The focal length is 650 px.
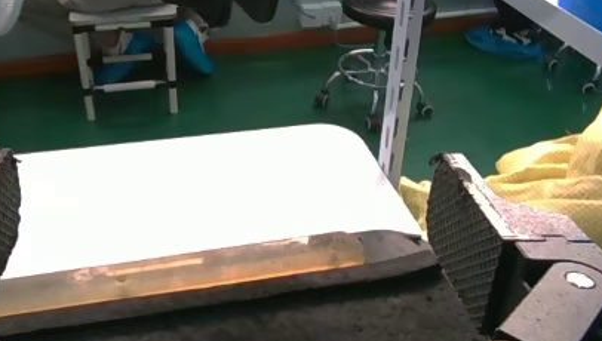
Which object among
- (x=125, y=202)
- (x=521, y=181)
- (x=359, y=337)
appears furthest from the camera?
(x=521, y=181)

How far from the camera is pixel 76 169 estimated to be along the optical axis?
2.352ft

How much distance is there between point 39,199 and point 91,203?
0.193 ft

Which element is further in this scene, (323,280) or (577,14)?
(323,280)

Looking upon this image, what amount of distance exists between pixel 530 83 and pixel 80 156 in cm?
240.0

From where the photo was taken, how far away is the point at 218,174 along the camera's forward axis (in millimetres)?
736

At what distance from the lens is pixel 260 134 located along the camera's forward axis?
813 mm

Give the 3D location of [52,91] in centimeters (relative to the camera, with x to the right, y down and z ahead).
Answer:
(-100.4, -31.8, 248.0)

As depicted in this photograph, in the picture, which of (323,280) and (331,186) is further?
(331,186)

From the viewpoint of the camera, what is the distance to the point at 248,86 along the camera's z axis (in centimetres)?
261.9

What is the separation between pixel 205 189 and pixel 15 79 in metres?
2.160

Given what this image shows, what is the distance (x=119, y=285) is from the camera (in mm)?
562

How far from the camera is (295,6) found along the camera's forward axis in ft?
9.168

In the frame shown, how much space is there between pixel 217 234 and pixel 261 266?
0.074m

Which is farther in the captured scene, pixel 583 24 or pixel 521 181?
pixel 521 181

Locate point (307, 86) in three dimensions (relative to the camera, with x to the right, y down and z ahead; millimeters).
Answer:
(16, -341, 2655)

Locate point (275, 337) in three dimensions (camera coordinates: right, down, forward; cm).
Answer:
(-2.4, 13.5, 53.5)

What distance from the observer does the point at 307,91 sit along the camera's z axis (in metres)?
2.624

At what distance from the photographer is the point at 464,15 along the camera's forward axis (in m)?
3.120

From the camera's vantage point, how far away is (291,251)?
61.7 cm

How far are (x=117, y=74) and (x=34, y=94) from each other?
14.02 inches

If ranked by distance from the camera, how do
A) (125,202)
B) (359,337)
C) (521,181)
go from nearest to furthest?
1. (359,337)
2. (125,202)
3. (521,181)

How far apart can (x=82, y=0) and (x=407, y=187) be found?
1.608m
